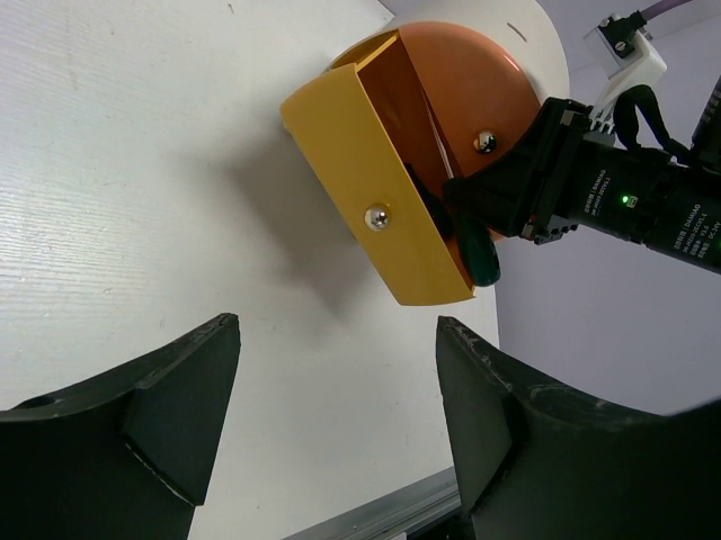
### Measured only along the gripper's pointing direction, how far away from the fingertips is the small metal knob near column 376, row 214? (in cm)
approx. 18.2 centimeters

### Please say if the small metal knob near column 376, row 214 is on the left or right of the tool.
right

